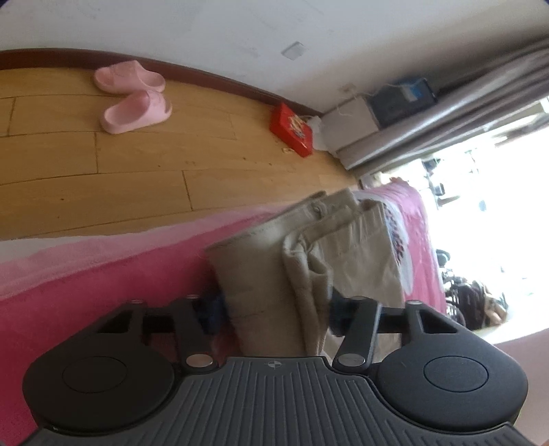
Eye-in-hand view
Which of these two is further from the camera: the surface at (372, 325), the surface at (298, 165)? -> surface at (298, 165)
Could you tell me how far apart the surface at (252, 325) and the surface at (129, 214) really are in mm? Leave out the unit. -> 559
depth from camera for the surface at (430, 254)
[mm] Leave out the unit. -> 630
